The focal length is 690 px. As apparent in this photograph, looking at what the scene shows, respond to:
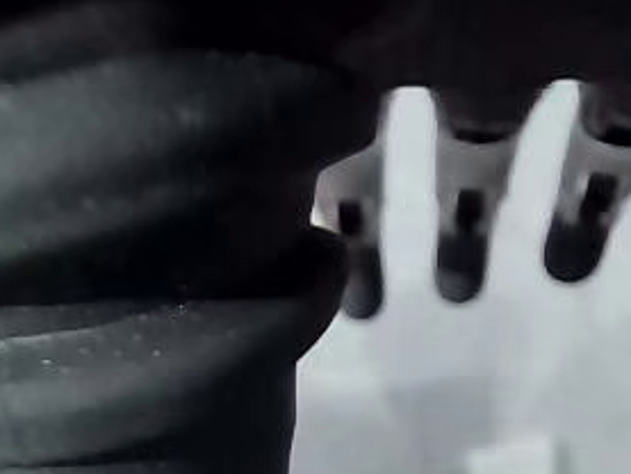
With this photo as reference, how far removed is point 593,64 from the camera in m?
0.08

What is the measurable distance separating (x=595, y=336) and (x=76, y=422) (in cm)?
54.0

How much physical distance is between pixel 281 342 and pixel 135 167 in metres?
0.02

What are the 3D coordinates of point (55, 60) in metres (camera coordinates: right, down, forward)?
(-0.015, -0.010, 0.047)

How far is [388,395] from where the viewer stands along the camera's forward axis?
1.291ft

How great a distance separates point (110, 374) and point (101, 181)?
0.60 inches

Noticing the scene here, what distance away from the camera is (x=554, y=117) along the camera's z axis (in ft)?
1.66

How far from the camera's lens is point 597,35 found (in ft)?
0.25

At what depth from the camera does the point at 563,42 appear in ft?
0.25

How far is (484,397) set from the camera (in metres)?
0.45

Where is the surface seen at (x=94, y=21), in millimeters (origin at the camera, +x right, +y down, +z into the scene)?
(-13, -12, 46)

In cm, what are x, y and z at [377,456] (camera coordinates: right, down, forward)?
(3.5, 12.7, 38.5)

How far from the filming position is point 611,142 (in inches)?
4.56

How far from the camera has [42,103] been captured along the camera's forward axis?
0.154 feet

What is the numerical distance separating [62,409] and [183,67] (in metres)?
0.03

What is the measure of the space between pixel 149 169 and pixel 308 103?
0.53 inches

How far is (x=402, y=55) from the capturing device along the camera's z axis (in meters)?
0.07

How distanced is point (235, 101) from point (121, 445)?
0.092 ft
